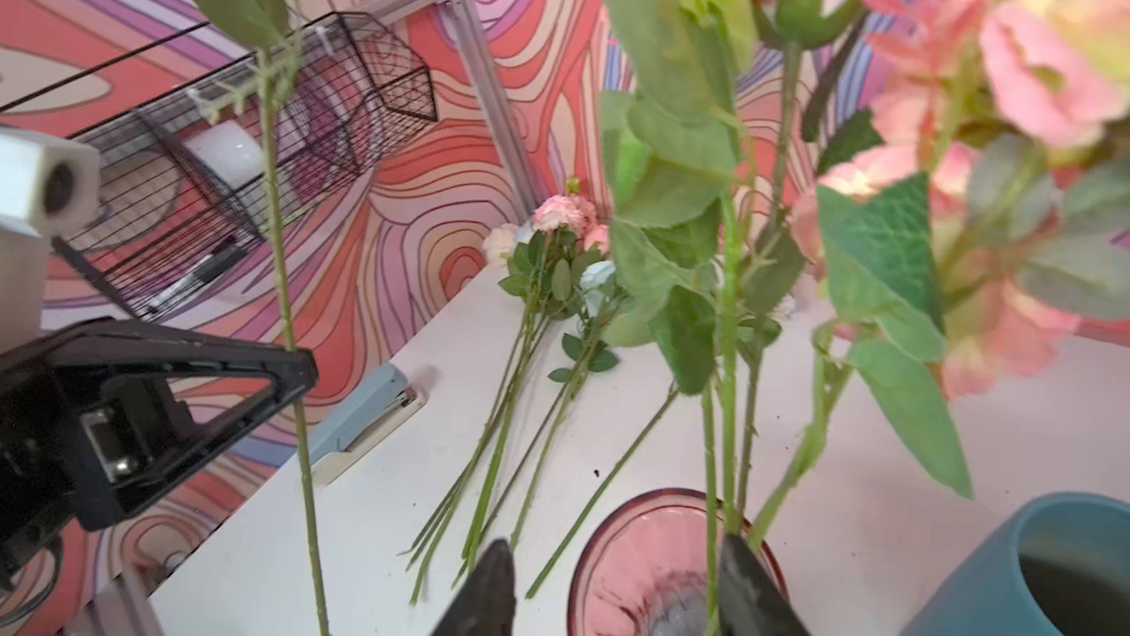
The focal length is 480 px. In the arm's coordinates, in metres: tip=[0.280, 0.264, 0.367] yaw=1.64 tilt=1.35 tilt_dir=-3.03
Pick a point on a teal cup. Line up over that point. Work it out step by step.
Teal cup: at (971, 618)
Going straight down, the gripper lands: below the picture
Gap right in the picture ~ 0.131 m
Gap up in the picture ~ 0.040 m
Picture right, in the arm's axes = (cos(yaw), sin(yaw)) = (cos(1.64), sin(1.64)) = (-0.069, 0.998)
Picture up, in the arm's axes = (-sin(yaw), cos(yaw)) = (-0.998, -0.069)
Move = gap right * picture right + gap up * picture up = 0.131 * (-0.069, 0.998) + 0.040 * (-0.998, -0.069) = (-0.049, 0.128) m
Goal = tip + move = (0.280, 0.264) + (-0.049, 0.128) = (0.231, 0.392) m
Distance to move = sqrt((-0.049)**2 + 0.128**2) = 0.137 m
Lined up to begin with (within 0.02 m)? 0.137 >= 0.02, so no
